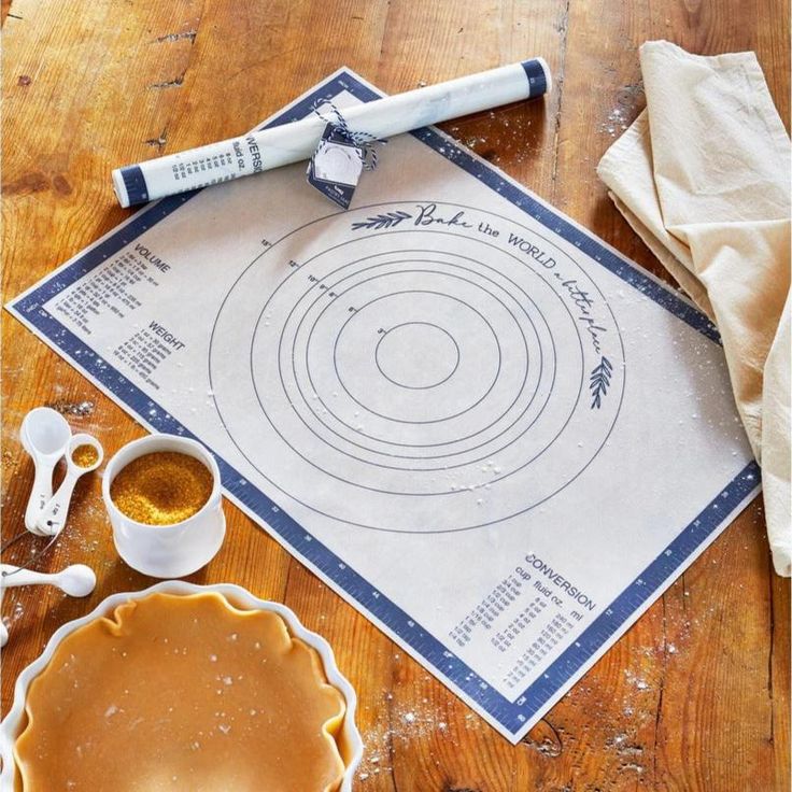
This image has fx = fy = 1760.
(1) What's the span of the white baking mat at (423, 398) along its longest direction? In meters, please.
Solution: 0.6 m.
(2) Looking at the picture, what's the actual width of the white baking mat at (423, 398)? In meters, please.
Solution: 0.4 m.
(3) Test: the white ceramic jar width greater than 0.2 m? Yes or no?
Solution: No.
(4) What's the depth of the cream linen napkin in this frame? In meters, please.
Solution: 1.6 m.
(5) Please tell me the depth of the white ceramic jar as seen from the camera. In meters, please.
Solution: 1.4 m.
